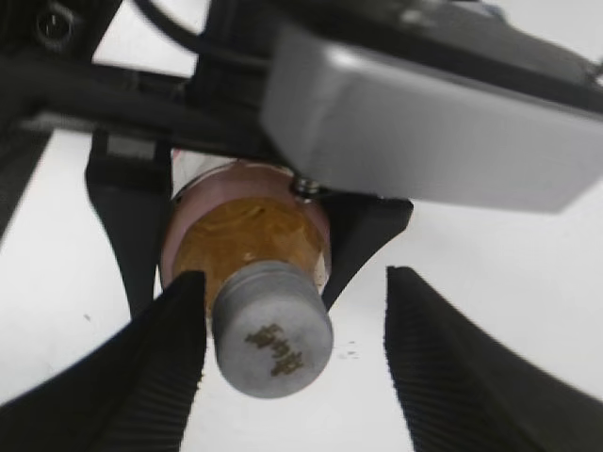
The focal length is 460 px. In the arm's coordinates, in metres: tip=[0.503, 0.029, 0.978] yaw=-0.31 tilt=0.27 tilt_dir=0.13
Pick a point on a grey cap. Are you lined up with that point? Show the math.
Grey cap: at (274, 330)
Where the gripper would land: (299, 305)
Gap right in the image ≈ -0.009 m
Gap up in the image ≈ 0.001 m
Image right, in the arm's axes = (cos(yaw), sin(yaw)) = (cos(-0.31), sin(-0.31)) = (0.952, -0.305)
Image up, in the arm's axes = (-sin(yaw), cos(yaw)) = (0.305, 0.952)
Move = gap right × image right + gap up × image up = -0.009 × (0.952, -0.305) + 0.001 × (0.305, 0.952) = (-0.008, 0.004) m
Goal = tip + move = (0.503, 0.029) + (-0.008, 0.004) = (0.495, 0.033) m
Length of the move = √((-0.008)² + 0.004²) = 0.009 m
Lined up (within 0.02 m)? 0.009 < 0.02, so yes
